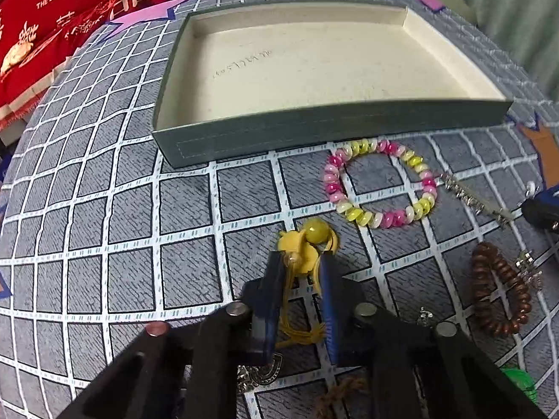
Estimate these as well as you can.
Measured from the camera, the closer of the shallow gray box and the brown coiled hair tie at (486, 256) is the brown coiled hair tie.
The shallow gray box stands 35 mm high.
